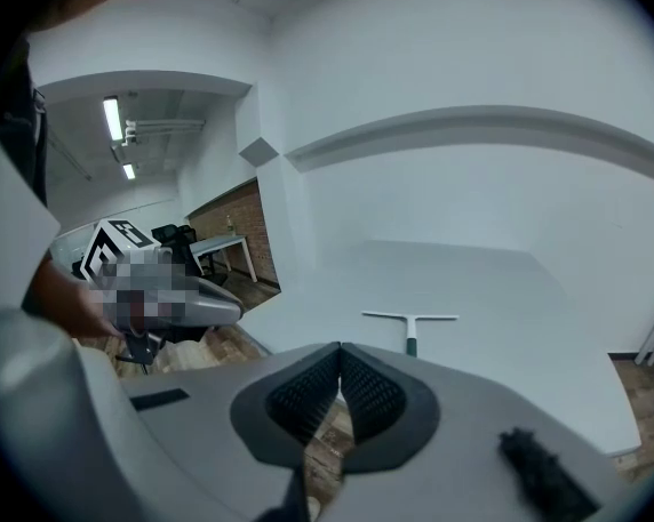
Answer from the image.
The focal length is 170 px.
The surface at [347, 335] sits 0.398m from the camera.
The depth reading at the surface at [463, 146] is 0.665m.
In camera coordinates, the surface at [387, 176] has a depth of 1.002m.
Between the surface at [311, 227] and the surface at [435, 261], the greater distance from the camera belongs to the surface at [311, 227].
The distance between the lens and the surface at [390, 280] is 0.625m.
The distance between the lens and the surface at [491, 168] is 0.616m.
